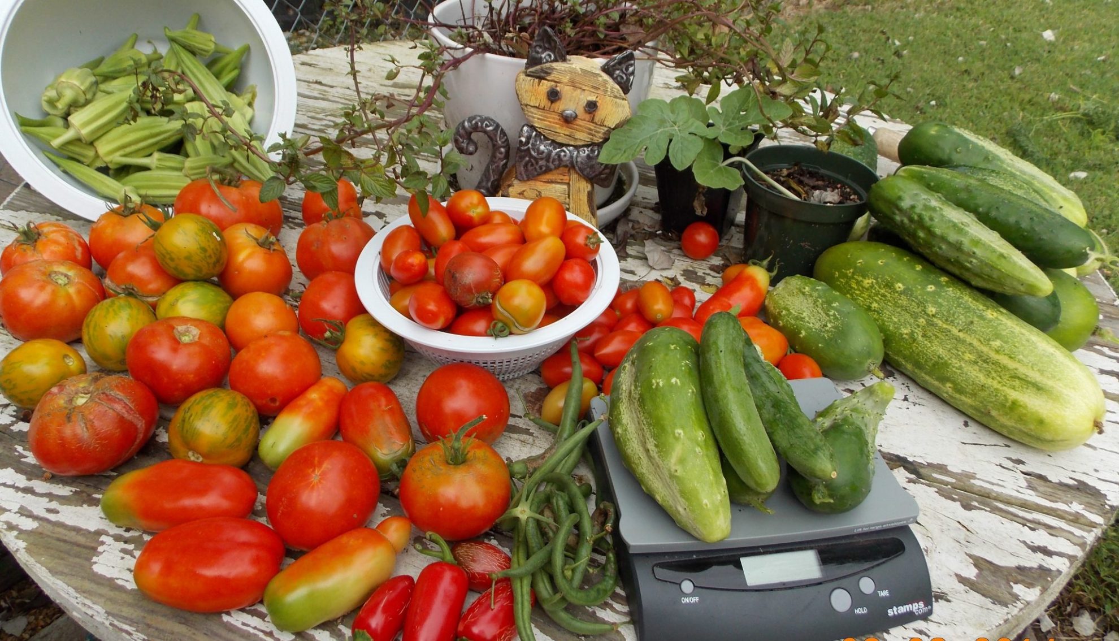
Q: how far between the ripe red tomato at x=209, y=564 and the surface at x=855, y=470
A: My estimate is 0.406 m.
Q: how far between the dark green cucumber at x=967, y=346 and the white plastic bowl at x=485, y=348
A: My estimate is 0.403 m.
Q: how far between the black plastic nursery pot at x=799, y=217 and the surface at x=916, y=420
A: My estimate is 0.206 m.
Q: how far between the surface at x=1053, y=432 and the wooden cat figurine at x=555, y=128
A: My estimate is 0.484 m.
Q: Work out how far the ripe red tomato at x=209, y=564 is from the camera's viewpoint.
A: Close to 0.466 m.
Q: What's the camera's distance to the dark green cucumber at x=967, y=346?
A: The camera is 0.639 m from the dark green cucumber at x=967, y=346.
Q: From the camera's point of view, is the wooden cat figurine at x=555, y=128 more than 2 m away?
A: No
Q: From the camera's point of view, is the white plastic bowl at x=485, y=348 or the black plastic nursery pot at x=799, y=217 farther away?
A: The black plastic nursery pot is farther.
